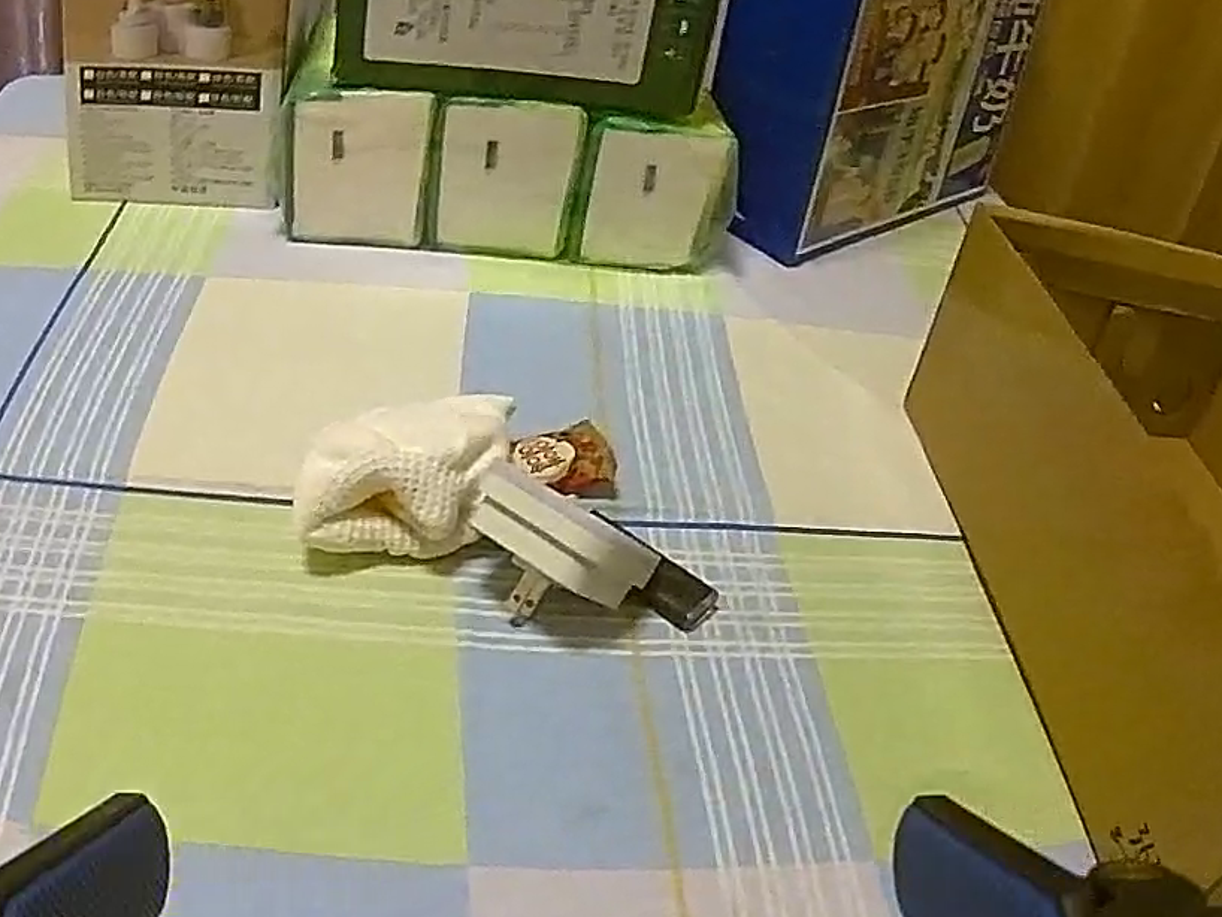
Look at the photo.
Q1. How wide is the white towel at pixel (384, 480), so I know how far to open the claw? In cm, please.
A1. Roughly 7.0 cm

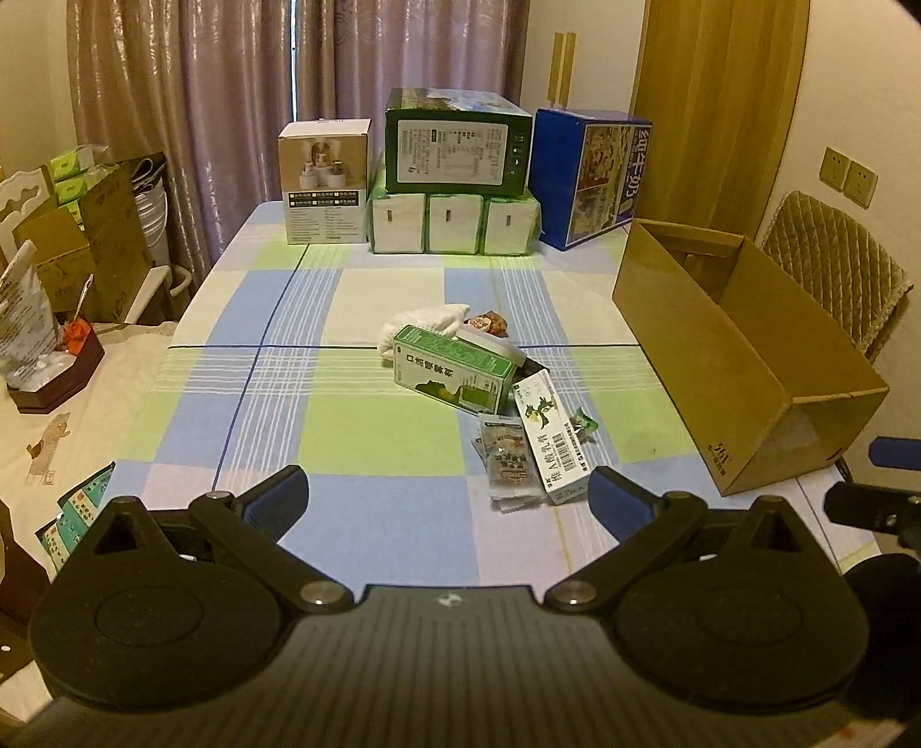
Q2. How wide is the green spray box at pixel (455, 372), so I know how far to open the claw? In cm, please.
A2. Roughly 6.2 cm

